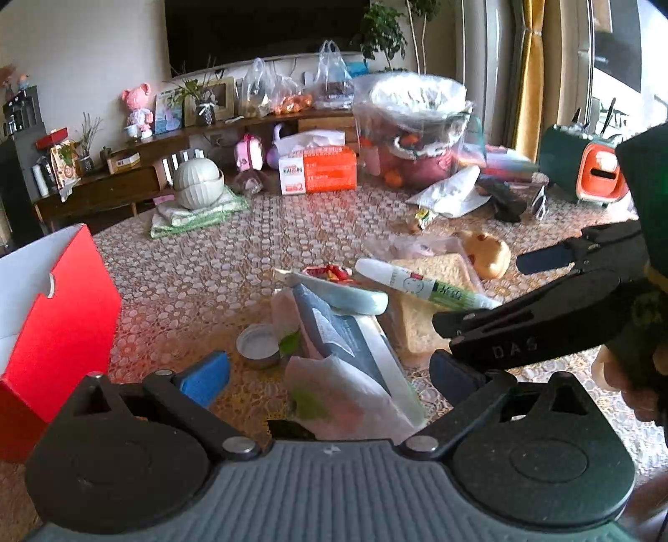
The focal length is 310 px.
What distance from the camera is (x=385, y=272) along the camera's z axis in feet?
0.821

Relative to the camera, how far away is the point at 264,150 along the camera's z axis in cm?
159.8

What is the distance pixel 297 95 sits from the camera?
58.43 inches

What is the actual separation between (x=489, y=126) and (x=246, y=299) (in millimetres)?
1645

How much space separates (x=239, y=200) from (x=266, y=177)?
0.256 feet

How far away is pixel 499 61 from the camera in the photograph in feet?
3.780

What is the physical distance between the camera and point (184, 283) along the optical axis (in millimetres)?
334

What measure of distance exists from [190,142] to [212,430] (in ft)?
6.438

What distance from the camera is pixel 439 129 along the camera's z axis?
1.503 ft

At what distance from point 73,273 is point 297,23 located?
1.749 metres

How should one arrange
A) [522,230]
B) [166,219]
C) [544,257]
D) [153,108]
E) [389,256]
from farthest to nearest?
[153,108], [166,219], [522,230], [389,256], [544,257]

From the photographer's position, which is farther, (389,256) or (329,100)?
(329,100)

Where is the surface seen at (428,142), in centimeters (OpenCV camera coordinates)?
(16.3, -22.8, 47.5)

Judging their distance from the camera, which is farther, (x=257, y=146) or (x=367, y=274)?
(x=257, y=146)

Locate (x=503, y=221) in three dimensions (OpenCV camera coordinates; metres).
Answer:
(0.262, -0.087, 0.421)

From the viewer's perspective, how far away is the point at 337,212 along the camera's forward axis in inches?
18.08

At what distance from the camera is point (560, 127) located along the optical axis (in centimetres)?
47.1

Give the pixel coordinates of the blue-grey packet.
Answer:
(338,334)
